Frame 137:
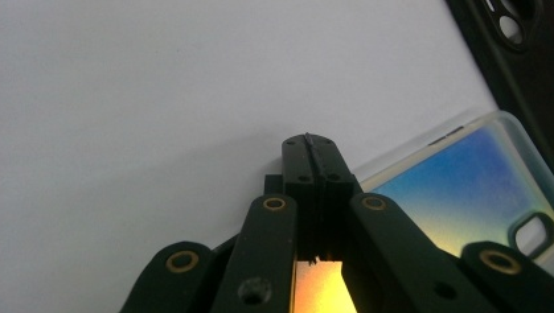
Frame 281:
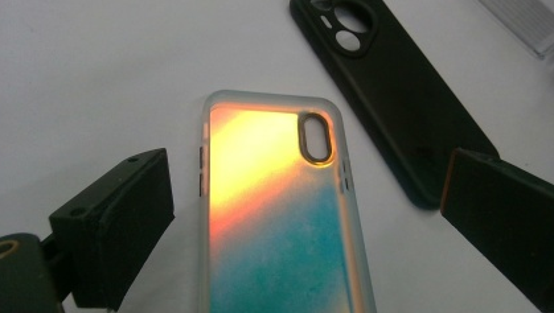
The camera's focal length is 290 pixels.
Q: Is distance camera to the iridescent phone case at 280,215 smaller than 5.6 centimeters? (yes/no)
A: No.
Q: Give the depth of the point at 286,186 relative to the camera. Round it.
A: 14 centimeters.
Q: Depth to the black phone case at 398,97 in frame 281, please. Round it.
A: 18 centimeters.
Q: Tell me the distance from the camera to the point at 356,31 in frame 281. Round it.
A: 20 centimeters.
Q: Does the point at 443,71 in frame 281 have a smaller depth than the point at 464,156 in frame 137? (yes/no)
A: No.
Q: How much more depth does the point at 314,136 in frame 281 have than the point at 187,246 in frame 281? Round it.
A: 4 centimeters.
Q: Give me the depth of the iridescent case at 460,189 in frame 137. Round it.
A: 13 centimeters.
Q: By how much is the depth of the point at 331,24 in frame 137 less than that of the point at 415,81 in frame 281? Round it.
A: 5 centimeters.
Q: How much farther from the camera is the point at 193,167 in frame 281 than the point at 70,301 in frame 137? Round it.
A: 5 centimeters.
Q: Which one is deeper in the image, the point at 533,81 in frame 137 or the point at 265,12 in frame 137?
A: The point at 533,81 in frame 137.
